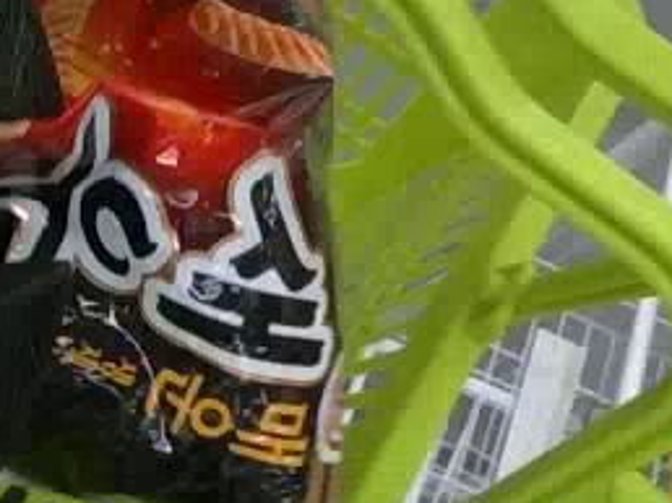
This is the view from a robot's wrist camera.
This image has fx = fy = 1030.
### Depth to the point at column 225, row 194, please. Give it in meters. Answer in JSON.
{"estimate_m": 0.185}

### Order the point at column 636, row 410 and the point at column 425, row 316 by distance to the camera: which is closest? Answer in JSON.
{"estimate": "point at column 636, row 410"}

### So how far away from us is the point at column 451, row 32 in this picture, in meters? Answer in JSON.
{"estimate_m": 0.126}

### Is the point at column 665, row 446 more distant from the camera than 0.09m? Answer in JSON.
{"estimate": true}

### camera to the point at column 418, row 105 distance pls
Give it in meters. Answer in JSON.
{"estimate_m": 0.400}

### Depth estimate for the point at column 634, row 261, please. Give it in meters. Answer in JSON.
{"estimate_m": 0.136}

